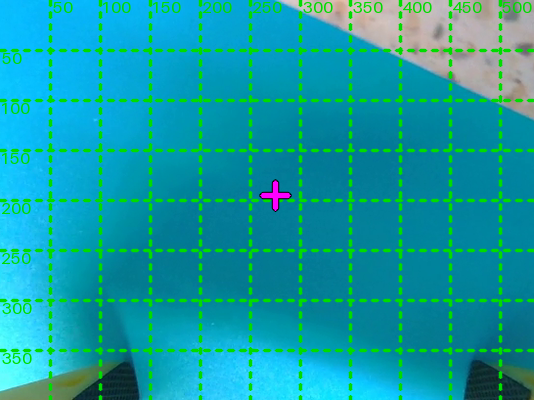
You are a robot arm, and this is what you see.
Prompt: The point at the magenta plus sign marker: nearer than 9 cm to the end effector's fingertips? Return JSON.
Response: {"estimate": true}

